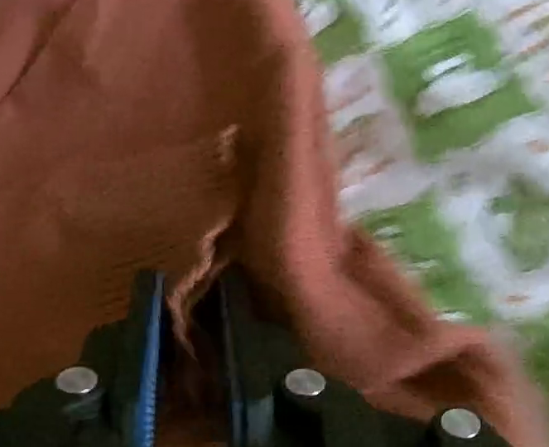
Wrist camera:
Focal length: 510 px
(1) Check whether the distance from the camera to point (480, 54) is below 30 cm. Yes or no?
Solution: yes
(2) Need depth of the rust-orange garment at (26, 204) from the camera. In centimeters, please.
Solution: 17.7
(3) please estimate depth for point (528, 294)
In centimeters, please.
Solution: 11.4
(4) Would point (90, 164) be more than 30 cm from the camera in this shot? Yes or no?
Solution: no
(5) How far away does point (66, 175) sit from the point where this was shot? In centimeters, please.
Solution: 17.2
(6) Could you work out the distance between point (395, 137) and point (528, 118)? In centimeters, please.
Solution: 3.9
